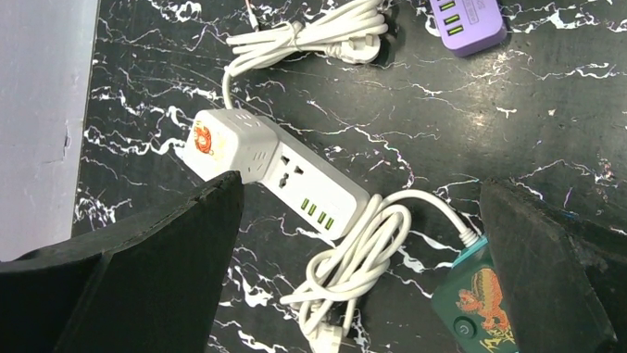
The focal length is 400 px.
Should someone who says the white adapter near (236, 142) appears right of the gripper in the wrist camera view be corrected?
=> yes
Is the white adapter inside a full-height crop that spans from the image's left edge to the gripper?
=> yes
